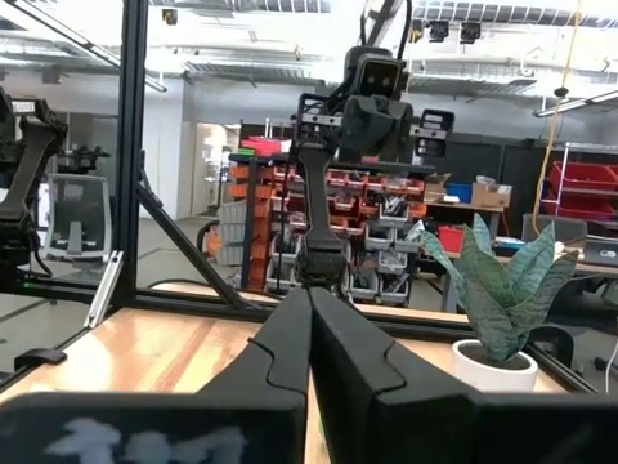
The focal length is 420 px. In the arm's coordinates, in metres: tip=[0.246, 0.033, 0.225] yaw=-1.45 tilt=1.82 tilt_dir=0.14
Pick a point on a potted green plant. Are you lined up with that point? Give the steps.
Potted green plant: pixel (509, 290)
Going straight down, the gripper lands: below the picture
Gap right in the picture ≈ 0.265 m
Gap up in the picture ≈ 0.339 m
Picture right, in the arm's axes = (cos(yaw), sin(yaw)) = (cos(-1.45), sin(-1.45)) = (0.121, -0.993)
Picture up, in the arm's axes = (-sin(yaw), cos(yaw)) = (0.993, 0.121)
Move = gap right * picture right + gap up * picture up = 0.265 * (0.121, -0.993) + 0.339 * (0.993, 0.121) = (0.369, -0.222) m
Target = tip + move = (0.246, 0.033) + (0.369, -0.222) = (0.615, -0.189) m
Distance to move = sqrt(0.369^2 + (-0.222)^2) = 0.431 m
Lined up (within 0.02 m)? 0.431 >= 0.02, so no
